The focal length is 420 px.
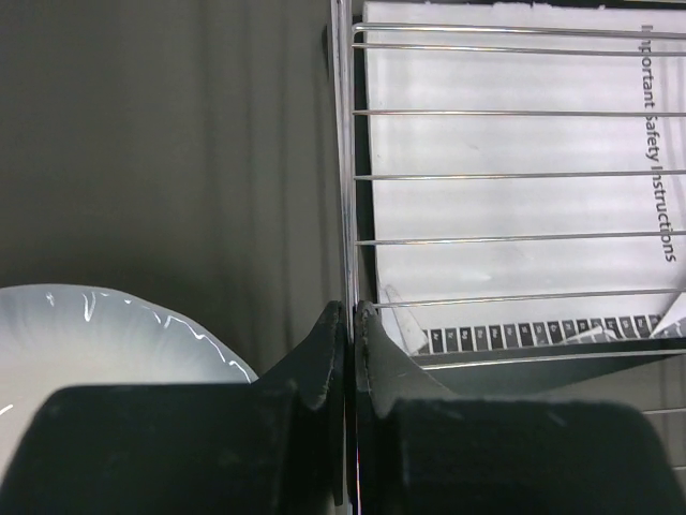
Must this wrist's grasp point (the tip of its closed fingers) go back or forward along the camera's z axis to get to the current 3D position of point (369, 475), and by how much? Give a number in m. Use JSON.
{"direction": "back", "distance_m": 0.090}

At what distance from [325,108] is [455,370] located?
149mm

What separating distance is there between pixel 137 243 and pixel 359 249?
0.354 ft

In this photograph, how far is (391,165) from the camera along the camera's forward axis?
0.686ft

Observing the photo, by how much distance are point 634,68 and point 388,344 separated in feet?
0.754

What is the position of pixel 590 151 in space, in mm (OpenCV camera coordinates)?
(129, -57, 222)

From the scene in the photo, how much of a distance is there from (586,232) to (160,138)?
22.3 cm

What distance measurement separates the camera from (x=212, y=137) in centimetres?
20.6

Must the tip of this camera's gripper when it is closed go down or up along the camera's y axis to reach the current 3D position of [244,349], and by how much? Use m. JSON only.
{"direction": "down", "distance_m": 0.026}

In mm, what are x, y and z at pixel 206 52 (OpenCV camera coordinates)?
(-71, -102, 206)

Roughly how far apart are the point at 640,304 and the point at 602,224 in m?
0.045

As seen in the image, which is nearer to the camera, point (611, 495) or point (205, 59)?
point (611, 495)

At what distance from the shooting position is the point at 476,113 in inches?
8.42

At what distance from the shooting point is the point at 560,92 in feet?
0.726

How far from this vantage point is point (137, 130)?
20.2 cm

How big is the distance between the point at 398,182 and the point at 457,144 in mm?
37

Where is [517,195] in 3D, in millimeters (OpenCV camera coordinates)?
(88, -32, 217)

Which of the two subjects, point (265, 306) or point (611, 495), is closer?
point (611, 495)

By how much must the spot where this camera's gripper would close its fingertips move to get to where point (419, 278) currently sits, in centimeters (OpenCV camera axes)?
(3.4, -0.9, 5.9)

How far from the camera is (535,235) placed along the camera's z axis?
217mm

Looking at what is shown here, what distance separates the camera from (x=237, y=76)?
208 millimetres

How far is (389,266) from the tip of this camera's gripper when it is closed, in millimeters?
63

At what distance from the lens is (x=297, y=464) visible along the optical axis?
0.043m

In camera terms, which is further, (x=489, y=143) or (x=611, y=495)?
(x=489, y=143)

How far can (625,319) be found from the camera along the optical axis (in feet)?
0.699
